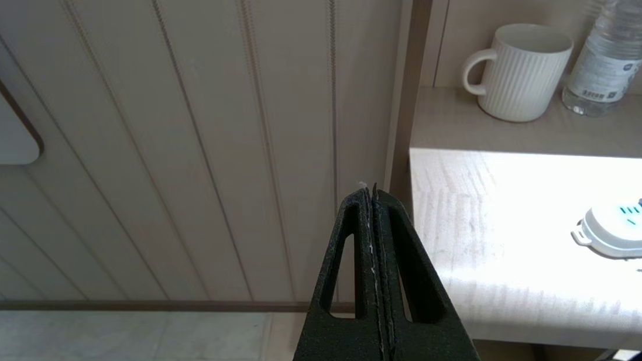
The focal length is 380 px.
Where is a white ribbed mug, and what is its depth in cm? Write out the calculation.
Pixel: (511, 91)
Edges: (492, 115), (533, 24)
Span in pixels = sqrt((533 - 492)**2 + (115 - 24)**2) = 100 px
Real span ~ 12.4 cm
Depth = focal length * real span / span in pixels = 380 * 12.4 / 100 = 47.1 cm
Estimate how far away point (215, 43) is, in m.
0.560
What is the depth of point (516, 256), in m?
0.357
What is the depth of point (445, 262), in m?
0.354
